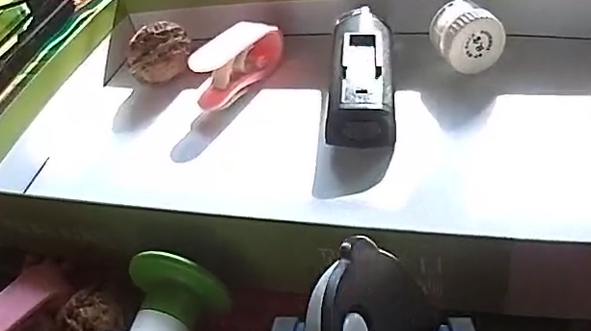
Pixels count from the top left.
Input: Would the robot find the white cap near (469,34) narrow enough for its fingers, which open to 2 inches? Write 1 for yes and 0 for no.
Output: 1
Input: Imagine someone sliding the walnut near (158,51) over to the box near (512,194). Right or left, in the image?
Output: right
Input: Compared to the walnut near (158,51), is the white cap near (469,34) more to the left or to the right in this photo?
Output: right
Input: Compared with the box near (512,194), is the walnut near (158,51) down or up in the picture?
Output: up
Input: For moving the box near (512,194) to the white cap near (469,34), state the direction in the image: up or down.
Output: up
